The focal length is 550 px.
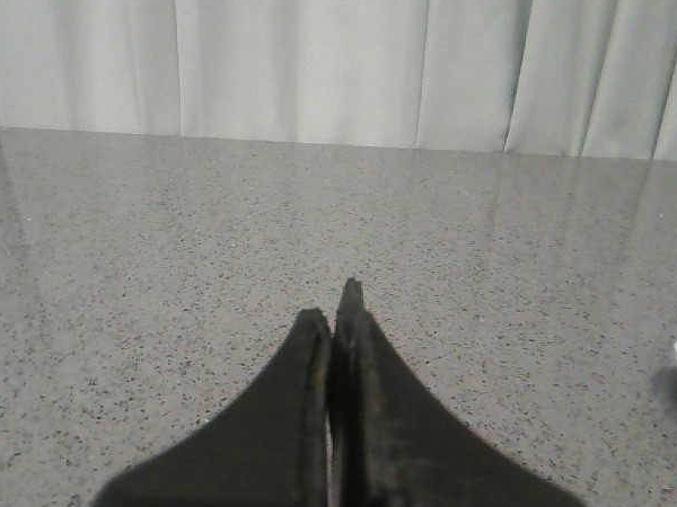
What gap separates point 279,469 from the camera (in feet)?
0.205

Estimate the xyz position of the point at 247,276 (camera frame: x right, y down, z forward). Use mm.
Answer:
(-68, 17, 418)

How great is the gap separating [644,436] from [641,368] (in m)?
0.061

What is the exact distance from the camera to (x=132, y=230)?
1.584 ft

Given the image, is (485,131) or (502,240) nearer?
(502,240)

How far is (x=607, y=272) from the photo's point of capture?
447mm

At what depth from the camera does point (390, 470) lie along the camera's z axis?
6.6cm

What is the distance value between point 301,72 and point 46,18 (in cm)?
32.4

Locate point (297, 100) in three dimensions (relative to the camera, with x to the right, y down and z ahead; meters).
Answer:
(-0.055, -0.202, 0.723)

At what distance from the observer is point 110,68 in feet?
2.335

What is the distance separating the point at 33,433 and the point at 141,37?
55.9 cm

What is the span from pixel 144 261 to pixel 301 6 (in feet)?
1.318

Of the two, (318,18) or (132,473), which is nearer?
(132,473)

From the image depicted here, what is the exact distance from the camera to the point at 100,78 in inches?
28.28

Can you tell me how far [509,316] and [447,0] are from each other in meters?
0.443

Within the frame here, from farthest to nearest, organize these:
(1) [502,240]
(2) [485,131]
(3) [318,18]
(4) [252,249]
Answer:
(2) [485,131] > (3) [318,18] > (1) [502,240] > (4) [252,249]

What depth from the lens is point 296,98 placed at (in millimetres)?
722

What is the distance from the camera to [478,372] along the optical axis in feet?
1.075

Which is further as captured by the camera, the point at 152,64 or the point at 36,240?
the point at 152,64

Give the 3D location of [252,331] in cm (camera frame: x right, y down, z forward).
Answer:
(-5.5, 5.0, 35.5)

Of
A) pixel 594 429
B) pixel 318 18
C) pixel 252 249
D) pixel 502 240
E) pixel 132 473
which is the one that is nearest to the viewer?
pixel 132 473

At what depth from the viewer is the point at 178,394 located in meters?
0.301

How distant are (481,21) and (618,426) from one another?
53.0cm
